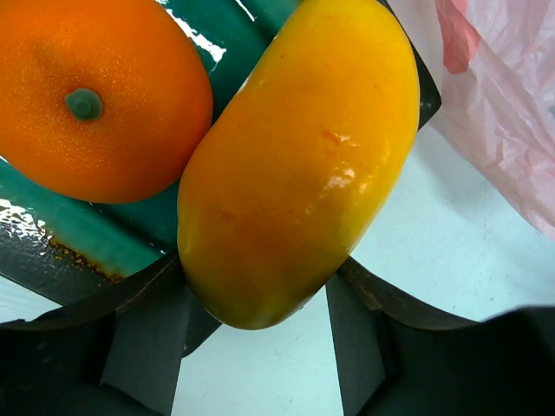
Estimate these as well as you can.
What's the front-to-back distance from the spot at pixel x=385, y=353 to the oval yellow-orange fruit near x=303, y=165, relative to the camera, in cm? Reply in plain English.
It's 2.4 cm farther away.

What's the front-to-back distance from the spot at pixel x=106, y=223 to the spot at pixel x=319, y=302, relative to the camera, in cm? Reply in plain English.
It's 7.4 cm farther away.

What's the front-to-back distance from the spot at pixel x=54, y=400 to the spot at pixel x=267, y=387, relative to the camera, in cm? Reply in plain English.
It's 20.2 cm farther away.

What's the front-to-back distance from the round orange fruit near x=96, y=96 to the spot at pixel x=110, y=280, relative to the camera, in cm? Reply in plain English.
It's 7.3 cm farther away.

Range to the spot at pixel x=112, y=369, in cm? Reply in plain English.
Approximately 6.9 cm.

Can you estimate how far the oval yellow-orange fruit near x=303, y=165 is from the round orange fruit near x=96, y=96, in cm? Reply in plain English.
6.3 cm or so.

